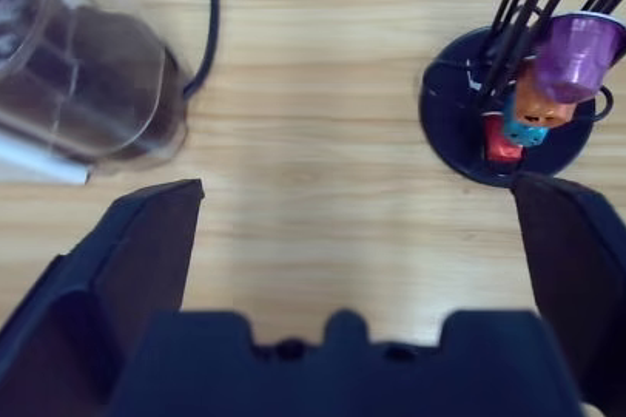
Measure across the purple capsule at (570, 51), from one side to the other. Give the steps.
Actual size ≈ 2.5 cm
Opposite edges: (548, 39), (606, 71)
Size in pixels = √((606 − 548)² + (71 − 39)²) = 66 px
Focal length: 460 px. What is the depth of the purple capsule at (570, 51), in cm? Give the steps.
Distance from the camera = focal length × actual size / size in pixels = 460 × 2.5 / 66 = 17.4 cm
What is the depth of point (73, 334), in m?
0.074
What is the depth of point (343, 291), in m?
0.296
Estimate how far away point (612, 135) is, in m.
0.300
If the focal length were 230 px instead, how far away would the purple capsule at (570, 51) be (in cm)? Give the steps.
Distance from the camera = focal length × actual size / size in pixels = 230 × 2.5 / 66 = 8.7 cm
